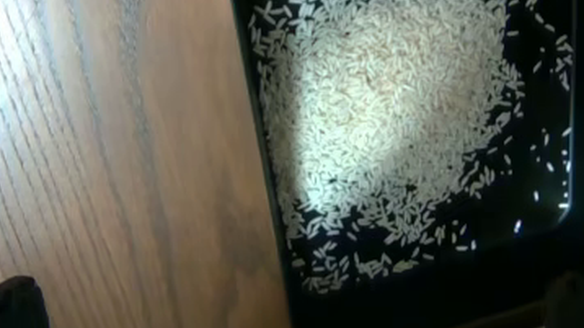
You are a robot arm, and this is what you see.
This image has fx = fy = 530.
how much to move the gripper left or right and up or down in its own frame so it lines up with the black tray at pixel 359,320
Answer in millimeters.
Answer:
right by 36 mm, then down by 150 mm
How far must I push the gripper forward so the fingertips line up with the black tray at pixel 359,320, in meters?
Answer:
0.135 m
